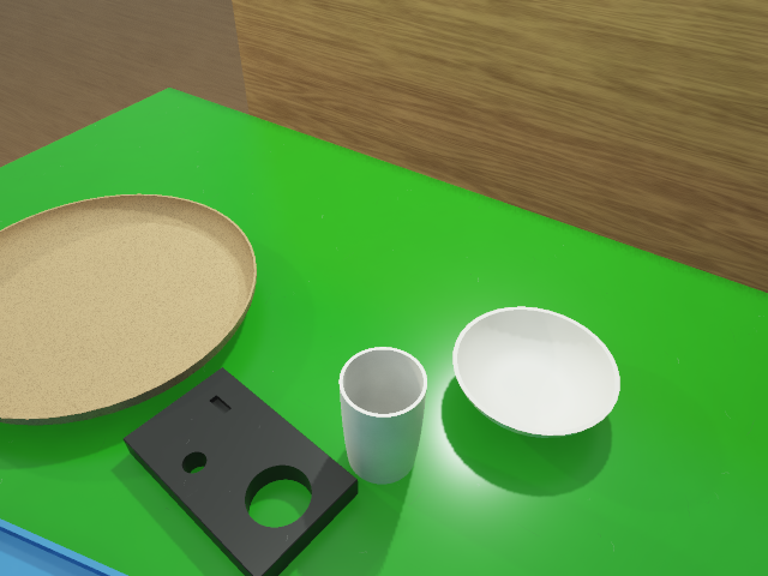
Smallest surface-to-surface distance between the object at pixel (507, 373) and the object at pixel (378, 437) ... 3 cm
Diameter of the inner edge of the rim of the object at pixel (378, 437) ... 5 cm
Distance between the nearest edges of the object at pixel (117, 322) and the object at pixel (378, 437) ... 11 cm
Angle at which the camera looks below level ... 43°
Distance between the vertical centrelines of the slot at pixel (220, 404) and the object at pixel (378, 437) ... 11 cm
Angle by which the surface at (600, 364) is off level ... 62°
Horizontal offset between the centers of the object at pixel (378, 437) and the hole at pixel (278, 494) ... 7 cm
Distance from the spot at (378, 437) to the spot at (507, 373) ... 14 cm
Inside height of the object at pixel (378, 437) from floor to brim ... 7 cm
